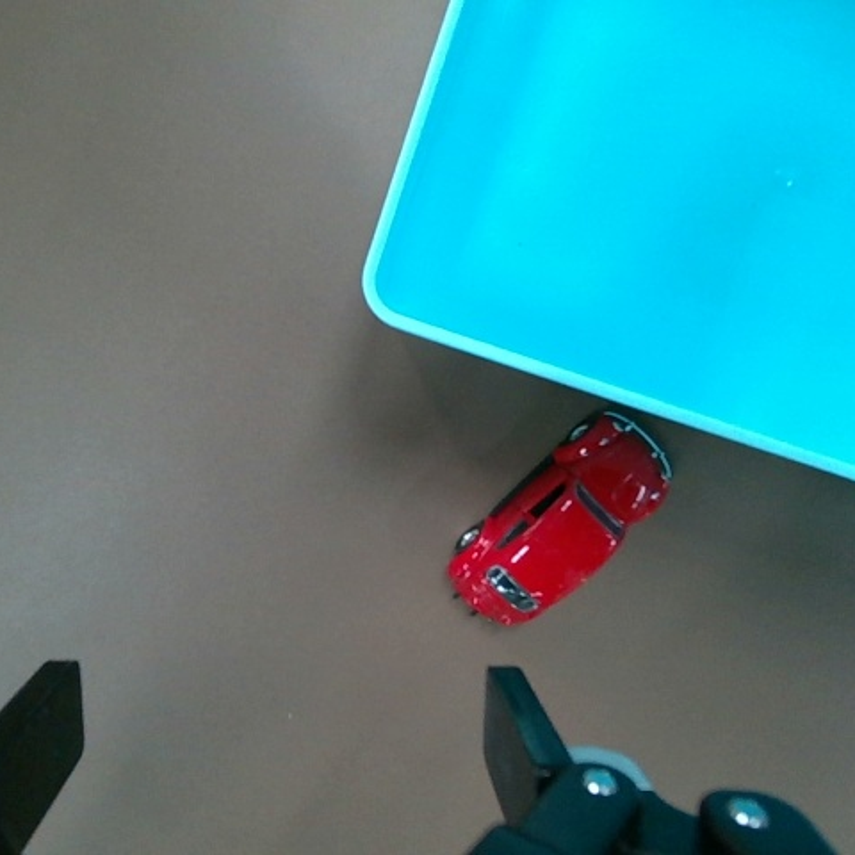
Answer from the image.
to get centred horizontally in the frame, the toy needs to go left.
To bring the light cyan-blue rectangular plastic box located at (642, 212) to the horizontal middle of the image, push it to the left.
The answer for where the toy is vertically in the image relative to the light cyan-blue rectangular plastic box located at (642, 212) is down.
